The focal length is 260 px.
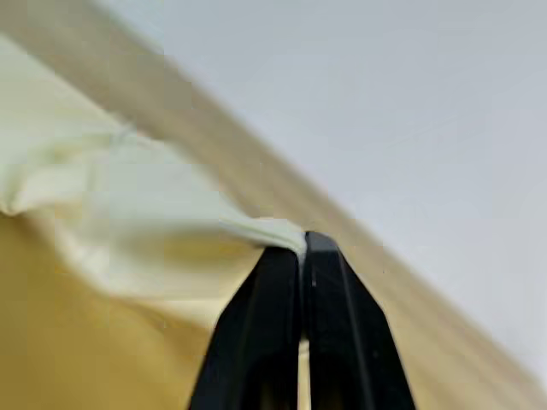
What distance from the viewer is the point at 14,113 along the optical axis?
207mm

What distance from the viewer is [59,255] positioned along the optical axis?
0.646 feet

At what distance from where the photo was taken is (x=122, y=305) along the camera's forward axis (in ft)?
0.654

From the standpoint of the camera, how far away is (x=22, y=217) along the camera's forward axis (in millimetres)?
192

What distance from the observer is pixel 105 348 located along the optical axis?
0.181 m

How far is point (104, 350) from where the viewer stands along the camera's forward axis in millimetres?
181

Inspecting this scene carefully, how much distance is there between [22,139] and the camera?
196 millimetres

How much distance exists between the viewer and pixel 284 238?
0.078 m
